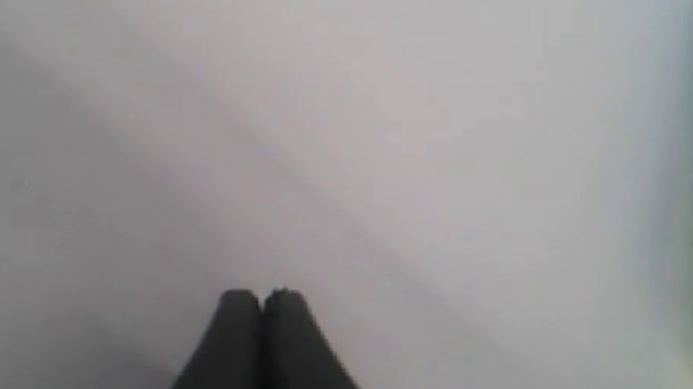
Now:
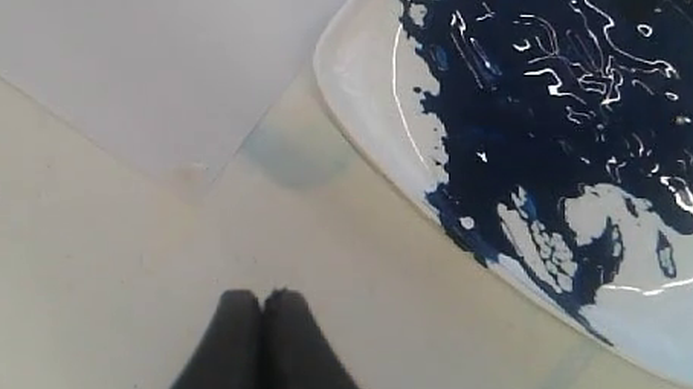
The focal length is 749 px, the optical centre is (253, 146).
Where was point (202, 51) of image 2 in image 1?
[485, 351]
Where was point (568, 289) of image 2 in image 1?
out of view
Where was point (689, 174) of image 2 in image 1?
out of view
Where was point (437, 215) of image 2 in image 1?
out of view
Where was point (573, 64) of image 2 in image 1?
out of view
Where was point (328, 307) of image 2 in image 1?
out of view
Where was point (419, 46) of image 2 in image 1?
out of view
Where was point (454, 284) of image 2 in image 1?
out of view
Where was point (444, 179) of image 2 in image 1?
out of view
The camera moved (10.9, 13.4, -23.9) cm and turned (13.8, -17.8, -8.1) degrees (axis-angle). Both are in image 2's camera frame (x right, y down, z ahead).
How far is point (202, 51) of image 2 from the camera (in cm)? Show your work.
In image 1: (485, 351)
Lens distortion: small
With the camera's turn undone = (485, 351) rotated by (-13.8, 17.8, 8.1) degrees = (770, 683)
Disparity in y = 683 - 51 = 632 px
Pixels from centre = 683 - 146 = 537 px
Depth = (focal length * move down - pixels from centre * move ahead) / disparity = (749 * 13.4 - 537 * (-23.9)) / 632 = (10036.6 - (-12834.3)) / 632 = 22870.9 / 632 = 36.2 cm
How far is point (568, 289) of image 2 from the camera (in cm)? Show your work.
In image 1: out of view, so can't triangulate
Estimated depth ≈ 33.4 cm
